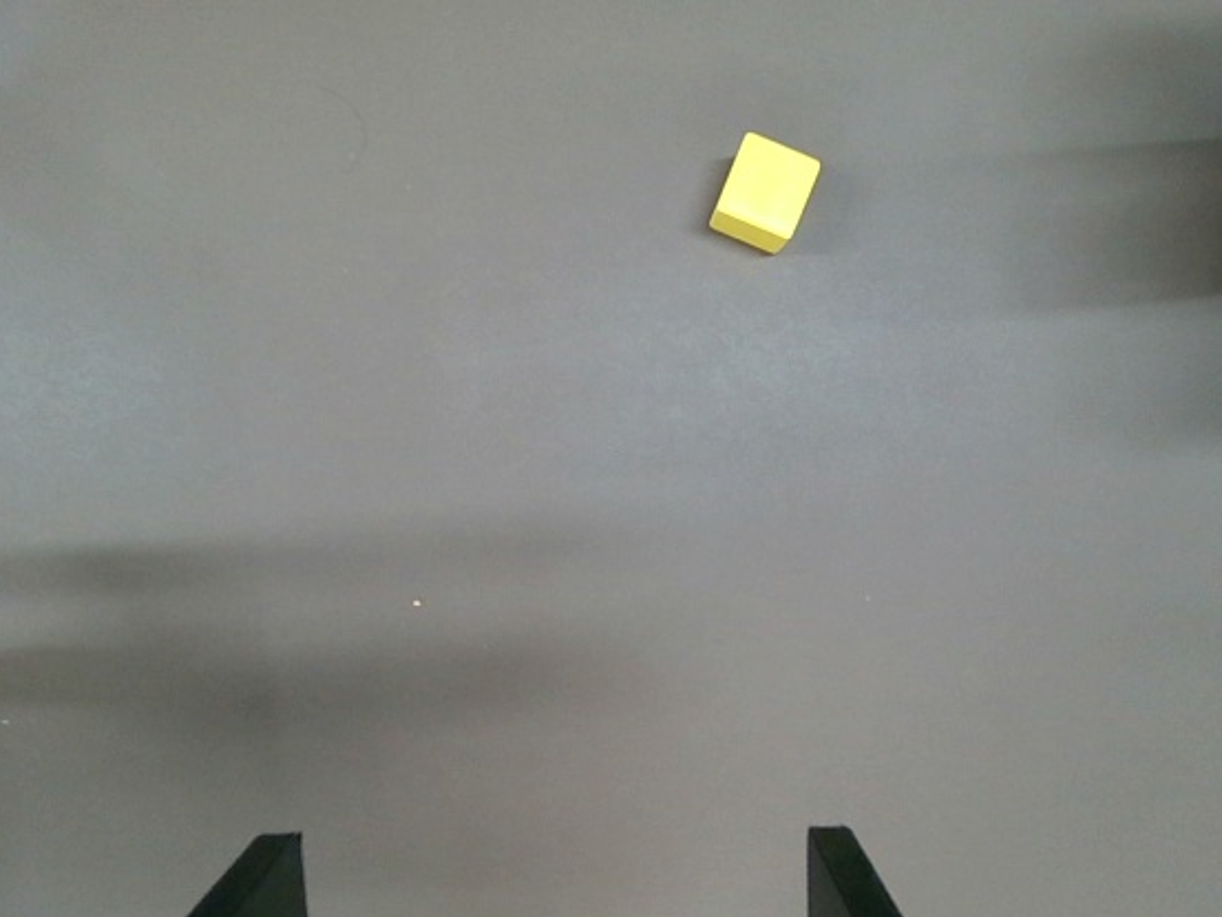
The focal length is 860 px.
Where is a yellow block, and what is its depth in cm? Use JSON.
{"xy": [772, 177], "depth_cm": 51.6}
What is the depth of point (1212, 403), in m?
0.568
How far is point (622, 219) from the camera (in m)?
0.564
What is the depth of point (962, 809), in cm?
60.7
